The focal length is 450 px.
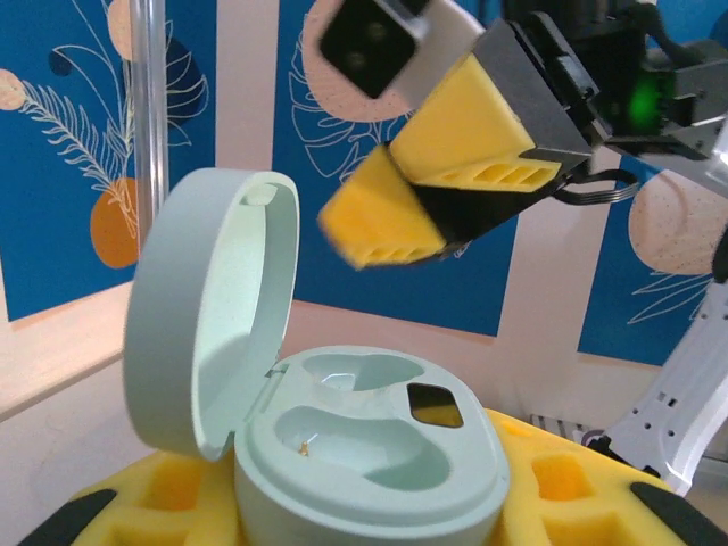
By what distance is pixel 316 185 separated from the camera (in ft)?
2.493

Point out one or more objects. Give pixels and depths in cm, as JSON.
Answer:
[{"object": "case", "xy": [375, 461], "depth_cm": 7.6}]

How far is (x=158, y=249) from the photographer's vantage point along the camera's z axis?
70mm

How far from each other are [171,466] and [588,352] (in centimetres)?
73.7

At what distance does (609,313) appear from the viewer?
2.226 feet

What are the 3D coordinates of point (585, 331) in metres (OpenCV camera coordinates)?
(0.344, 0.092, 0.694)

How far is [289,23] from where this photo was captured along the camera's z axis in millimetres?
712

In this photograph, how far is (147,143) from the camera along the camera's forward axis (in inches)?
31.16

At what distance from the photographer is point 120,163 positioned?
767 mm

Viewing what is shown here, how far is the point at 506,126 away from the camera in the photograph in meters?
0.129

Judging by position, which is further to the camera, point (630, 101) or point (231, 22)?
point (231, 22)

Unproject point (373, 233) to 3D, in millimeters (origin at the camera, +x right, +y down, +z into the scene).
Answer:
(4, -16, 183)

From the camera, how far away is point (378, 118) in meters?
0.709

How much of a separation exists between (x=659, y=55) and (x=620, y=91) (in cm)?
2.5

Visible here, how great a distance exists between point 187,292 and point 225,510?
3.5cm

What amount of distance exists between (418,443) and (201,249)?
0.048 meters

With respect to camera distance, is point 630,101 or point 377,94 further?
point 630,101

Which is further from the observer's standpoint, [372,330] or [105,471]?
[372,330]
